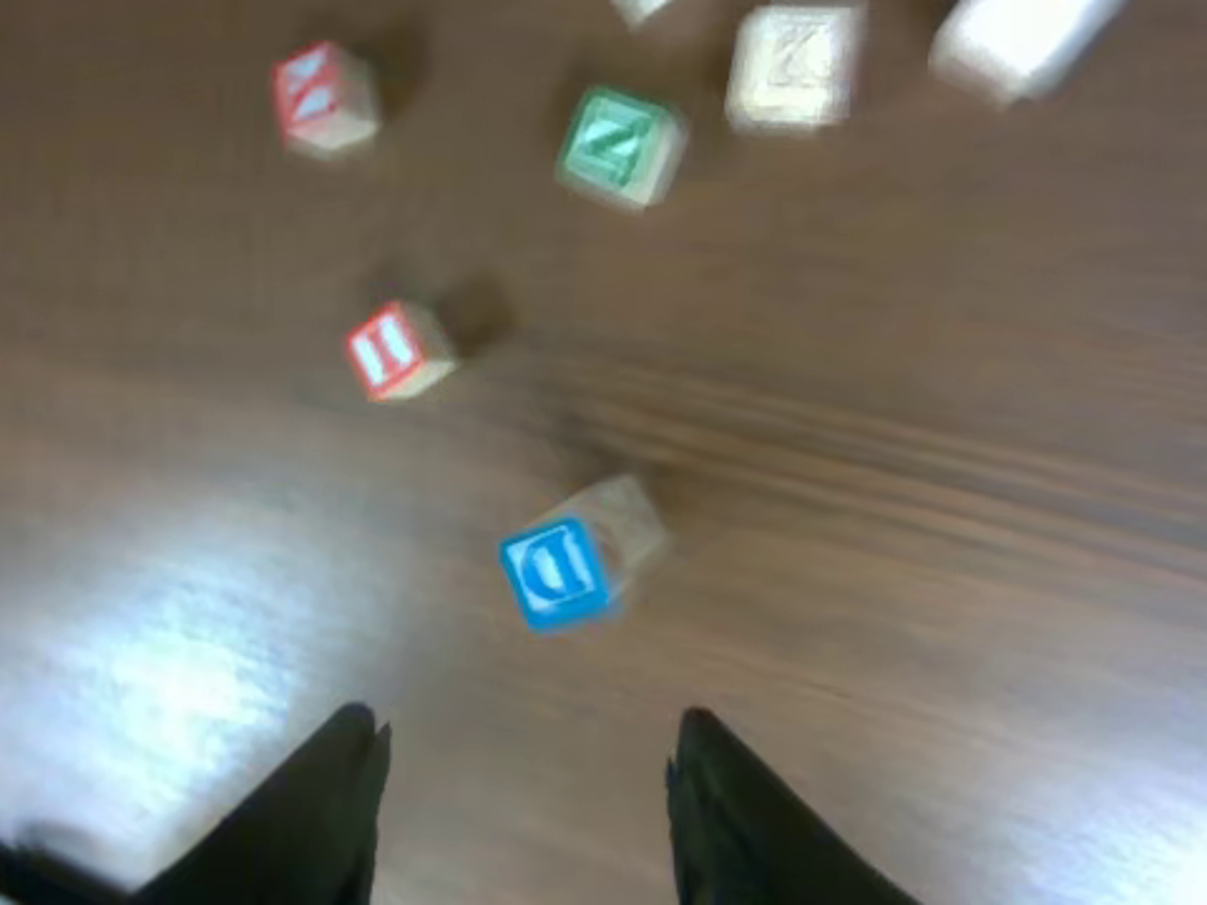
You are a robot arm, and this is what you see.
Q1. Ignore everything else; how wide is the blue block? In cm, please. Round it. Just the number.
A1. 3

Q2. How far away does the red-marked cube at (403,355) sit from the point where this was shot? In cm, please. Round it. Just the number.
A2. 34

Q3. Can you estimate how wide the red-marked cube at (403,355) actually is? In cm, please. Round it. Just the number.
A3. 4

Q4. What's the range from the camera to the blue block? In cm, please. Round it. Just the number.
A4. 25

